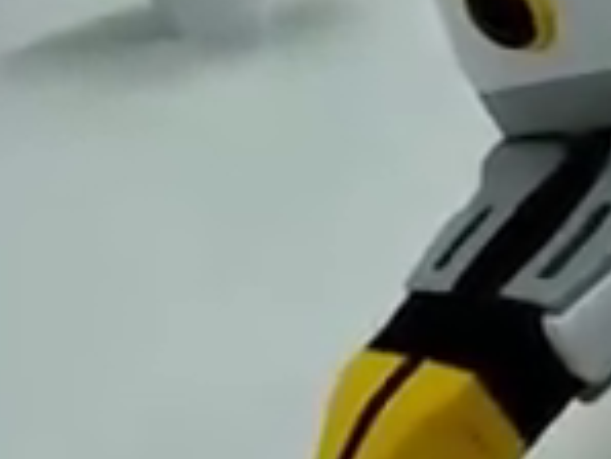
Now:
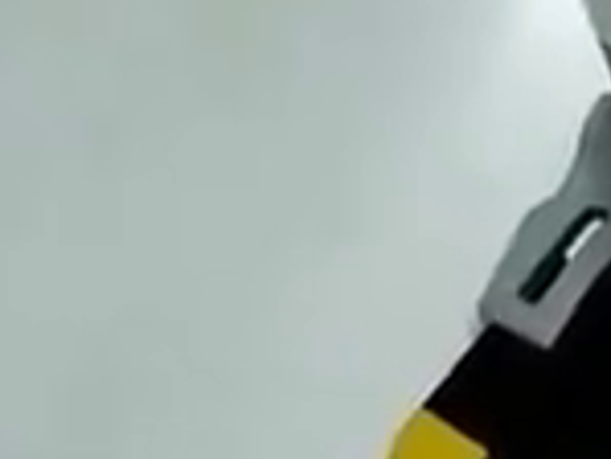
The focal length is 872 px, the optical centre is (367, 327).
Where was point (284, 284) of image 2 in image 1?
[325, 334]
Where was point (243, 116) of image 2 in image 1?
[308, 223]
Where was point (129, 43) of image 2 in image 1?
[226, 169]
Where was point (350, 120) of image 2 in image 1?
[385, 221]
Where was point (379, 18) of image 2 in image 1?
[420, 135]
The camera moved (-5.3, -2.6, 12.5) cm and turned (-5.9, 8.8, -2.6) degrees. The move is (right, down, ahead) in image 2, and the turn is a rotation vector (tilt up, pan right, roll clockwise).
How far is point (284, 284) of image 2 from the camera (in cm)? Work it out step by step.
Match in image 1: (325, 334)
Lens distortion: small
With the camera's turn undone = (325, 334) rotated by (5.9, -8.8, 2.6) degrees = (190, 238)
Shift in x = 190 - 284 = -94 px
Pixels from centre = 190 - 367 = -177 px
Depth = (focal length * move right - pixels from centre * move ahead) / shift = (872 * (-5.3) - (-177) * 12.5) / (-94) = (-4621.6 - (-2212.5)) / (-94) = -2409.1 / (-94) = 25.6 cm
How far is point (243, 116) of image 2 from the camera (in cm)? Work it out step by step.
Match in image 1: (308, 223)
Lens distortion: small
With the camera's turn undone = (308, 223) rotated by (5.9, -8.8, 2.6) degrees = (176, 121)
Shift in x = 176 - 243 = -67 px
Pixels from centre = 176 - 367 = -191 px
Depth = (focal length * move right - pixels from centre * move ahead) / shift = (872 * (-5.3) - (-191) * 12.5) / (-67) = (-4621.6 - (-2387.5)) / (-67) = -2234.1 / (-67) = 33.3 cm
